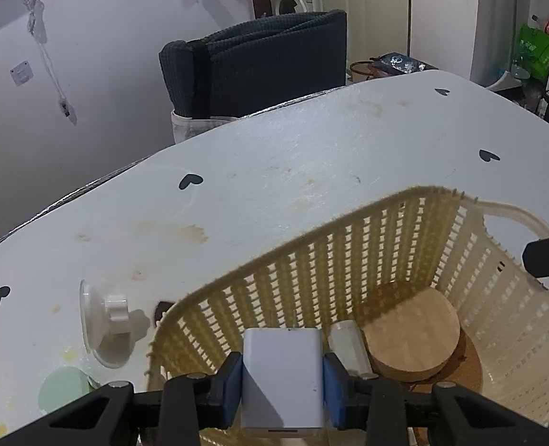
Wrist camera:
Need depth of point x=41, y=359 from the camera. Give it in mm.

246 mm

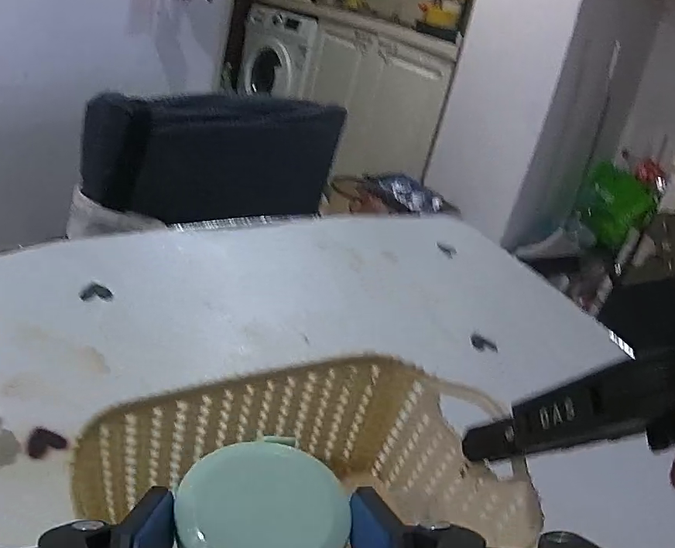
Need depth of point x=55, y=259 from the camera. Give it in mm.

486 mm

